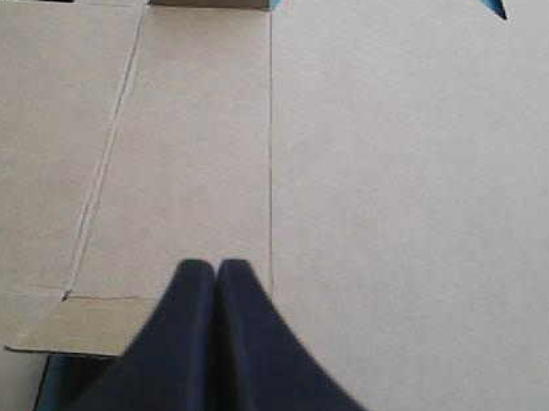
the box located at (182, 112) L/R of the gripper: left
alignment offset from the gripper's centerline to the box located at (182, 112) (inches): 0.7 to the left, then 2.6 down
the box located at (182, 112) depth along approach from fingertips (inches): 11.9
